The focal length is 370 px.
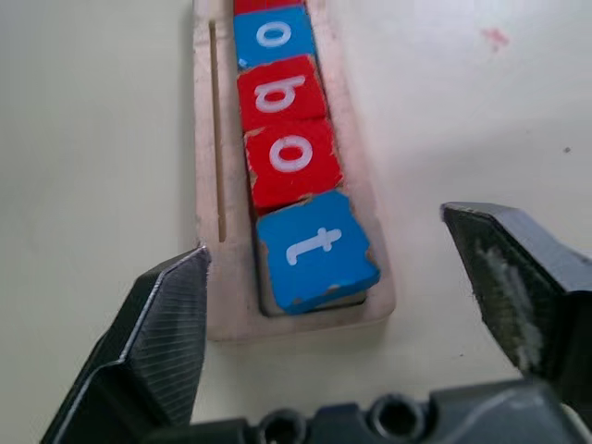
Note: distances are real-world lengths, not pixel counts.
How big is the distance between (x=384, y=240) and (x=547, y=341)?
5.9cm

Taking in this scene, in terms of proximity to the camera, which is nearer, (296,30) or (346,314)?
(346,314)

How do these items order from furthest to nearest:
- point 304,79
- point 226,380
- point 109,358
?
point 304,79, point 226,380, point 109,358

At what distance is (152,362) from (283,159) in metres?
0.075

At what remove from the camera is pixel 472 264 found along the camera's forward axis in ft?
0.284

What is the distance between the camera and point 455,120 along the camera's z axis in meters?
0.144

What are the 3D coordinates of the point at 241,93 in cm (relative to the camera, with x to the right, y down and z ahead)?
(-1.8, -4.7, 13.4)

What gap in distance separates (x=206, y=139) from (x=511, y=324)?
109 mm

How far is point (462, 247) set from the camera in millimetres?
93

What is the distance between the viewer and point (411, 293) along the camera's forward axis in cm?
11.5

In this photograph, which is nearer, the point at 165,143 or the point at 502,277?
the point at 502,277

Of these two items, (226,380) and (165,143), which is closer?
(226,380)

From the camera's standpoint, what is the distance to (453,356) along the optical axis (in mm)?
108

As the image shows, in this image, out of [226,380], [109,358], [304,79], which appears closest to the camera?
[109,358]

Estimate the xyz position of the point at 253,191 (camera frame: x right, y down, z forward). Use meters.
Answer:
(-0.012, -0.010, 0.117)

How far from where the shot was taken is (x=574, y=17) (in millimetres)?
167

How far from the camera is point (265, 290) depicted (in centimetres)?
11.1

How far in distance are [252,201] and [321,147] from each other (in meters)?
0.029

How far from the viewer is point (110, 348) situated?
6.2cm

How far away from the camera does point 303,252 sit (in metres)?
0.107

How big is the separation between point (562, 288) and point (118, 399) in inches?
3.00

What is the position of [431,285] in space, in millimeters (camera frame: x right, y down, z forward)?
(45, 20, 116)

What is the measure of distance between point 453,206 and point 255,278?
61 mm
